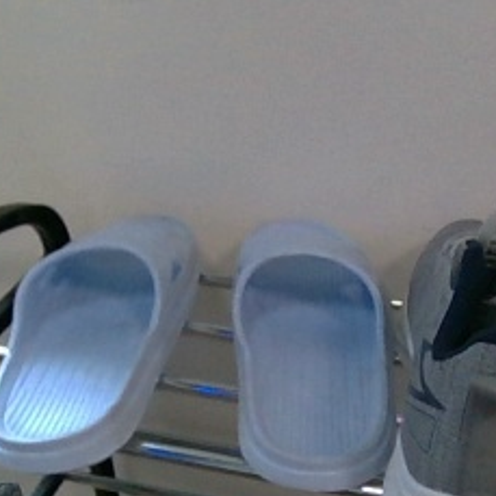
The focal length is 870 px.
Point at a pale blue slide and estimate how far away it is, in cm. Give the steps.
Position in the image: (105, 304)
Opposite edges: (13, 323), (164, 361)
Size in the image = sqrt((164 - 13)^2 + (361 - 323)^2) = 156 px
Real size ≈ 9.2 cm
Distance from the camera = focal length * real size / size in the image = 870 * 9.2 / 156 = 51.3 cm
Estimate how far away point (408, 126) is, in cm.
54.4
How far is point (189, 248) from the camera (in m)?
0.589
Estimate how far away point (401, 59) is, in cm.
52.5
